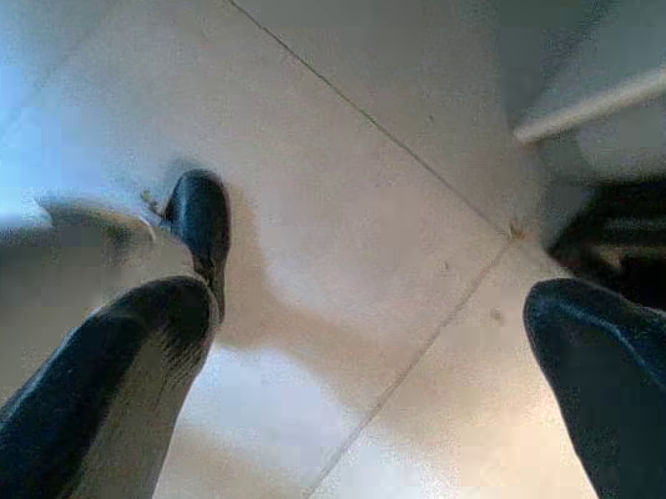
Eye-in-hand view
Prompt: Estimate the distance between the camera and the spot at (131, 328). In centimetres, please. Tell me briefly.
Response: About 7.3 cm.

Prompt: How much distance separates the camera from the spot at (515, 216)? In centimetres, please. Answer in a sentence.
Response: The spot at (515, 216) sits about 68.2 cm away.

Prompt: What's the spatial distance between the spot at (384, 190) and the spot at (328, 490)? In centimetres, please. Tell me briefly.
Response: Looks like 41.7 cm.

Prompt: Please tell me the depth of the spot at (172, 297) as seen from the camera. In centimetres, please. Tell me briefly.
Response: Approximately 8.7 cm.

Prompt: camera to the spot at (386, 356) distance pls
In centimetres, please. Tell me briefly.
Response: Depth: 68.1 cm.

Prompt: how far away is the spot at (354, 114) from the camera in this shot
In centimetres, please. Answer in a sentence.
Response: It's about 64.5 cm away.

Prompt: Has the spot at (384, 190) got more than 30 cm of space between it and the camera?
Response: Yes

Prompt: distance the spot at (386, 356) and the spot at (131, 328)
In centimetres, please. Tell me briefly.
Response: About 63.0 cm, straight-line.

